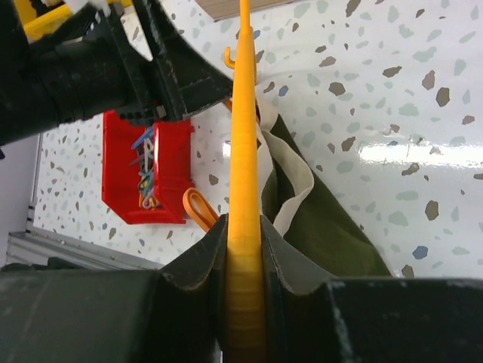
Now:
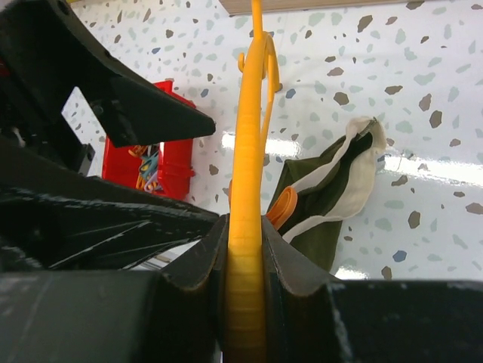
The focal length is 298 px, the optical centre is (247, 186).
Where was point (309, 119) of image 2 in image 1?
[305, 115]
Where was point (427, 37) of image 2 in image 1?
[422, 10]
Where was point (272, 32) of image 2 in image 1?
[258, 31]
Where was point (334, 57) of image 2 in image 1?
[325, 47]
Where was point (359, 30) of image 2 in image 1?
[348, 14]
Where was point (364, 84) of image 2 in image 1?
[359, 70]
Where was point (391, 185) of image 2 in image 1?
[401, 175]
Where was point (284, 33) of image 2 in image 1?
[271, 30]
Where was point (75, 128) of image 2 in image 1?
[79, 154]
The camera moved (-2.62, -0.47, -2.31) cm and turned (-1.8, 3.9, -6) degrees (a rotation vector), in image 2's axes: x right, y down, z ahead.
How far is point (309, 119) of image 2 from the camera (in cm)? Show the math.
Match in image 1: (305, 115)
Lens distortion: small
Without the rotation = (305, 115) rotated by (1.8, -3.9, 6) degrees = (292, 111)
Parallax in x = 292 - 309 = -17 px
Pixels from centre = 292 - 247 = 45 px
Depth = (focal length * move right - pixels from centre * move ahead) / parallax = (298 * (-2.62) - 45 * (-2.31)) / (-17) = (-780.76 - (-103.95)) / (-17) = -676.81 / (-17) = 39.8 cm
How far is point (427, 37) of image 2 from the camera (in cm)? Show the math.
Match in image 1: (422, 10)
Lens distortion: small
Without the rotation = (422, 10) rotated by (1.8, -3.9, 6) degrees = (416, 22)
Parallax in y = 22 - 37 = -15 px
Pixels from centre = 22 - 186 = -164 px
Depth = (focal length * move down - pixels from centre * move ahead) / parallax = (298 * (-0.47) - (-164) * (-2.31)) / (-15) = (-140.06 - 378.84) / (-15) = -518.9 / (-15) = 34.6 cm
